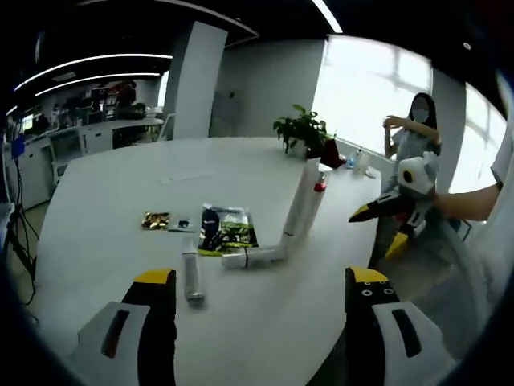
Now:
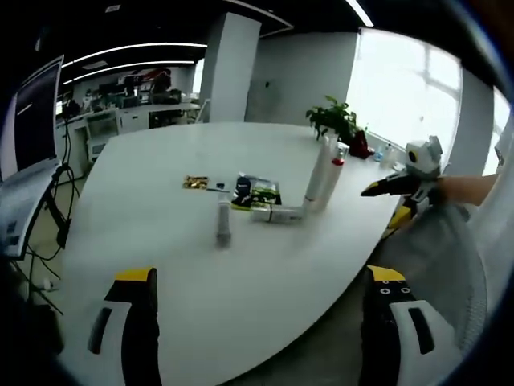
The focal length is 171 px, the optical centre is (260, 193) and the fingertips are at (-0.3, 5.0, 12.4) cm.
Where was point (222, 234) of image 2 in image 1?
[193, 297]
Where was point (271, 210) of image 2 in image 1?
[247, 254]
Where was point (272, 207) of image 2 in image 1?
[247, 251]
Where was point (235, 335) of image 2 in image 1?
out of view
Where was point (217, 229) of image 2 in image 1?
[185, 289]
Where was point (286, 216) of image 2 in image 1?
[265, 260]
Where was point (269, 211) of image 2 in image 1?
[244, 257]
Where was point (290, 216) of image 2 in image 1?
[269, 259]
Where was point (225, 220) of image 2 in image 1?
[193, 277]
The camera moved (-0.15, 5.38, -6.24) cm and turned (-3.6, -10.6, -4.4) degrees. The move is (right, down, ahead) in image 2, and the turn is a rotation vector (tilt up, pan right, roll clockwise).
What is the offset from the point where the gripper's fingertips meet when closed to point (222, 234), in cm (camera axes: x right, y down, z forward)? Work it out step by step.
Same point in image 1: (193, 297)
Lens distortion: too large to triangulate
Depth ≈ 26.8 cm
Right of the camera ≈ -6.1 cm
Down from the camera ≈ 6.7 cm
Offset = (right, down, depth) − fingertips = (-6.1, 6.7, 26.8) − (-0.3, 5.0, 12.4) = (-5.8, 1.7, 14.4) cm
Would the fingertips close on that exact spot? no
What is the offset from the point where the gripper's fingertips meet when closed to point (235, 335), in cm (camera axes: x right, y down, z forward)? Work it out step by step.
Same point in image 1: out of view, so can't triangulate
Depth ≈ 15.5 cm
Right of the camera ≈ -3.1 cm
Down from the camera ≈ 17.7 cm
Offset = (right, down, depth) − fingertips = (-3.1, 17.7, 15.5) − (-0.3, 5.0, 12.4) = (-2.8, 12.7, 3.1) cm
Would the fingertips close on that exact spot? no
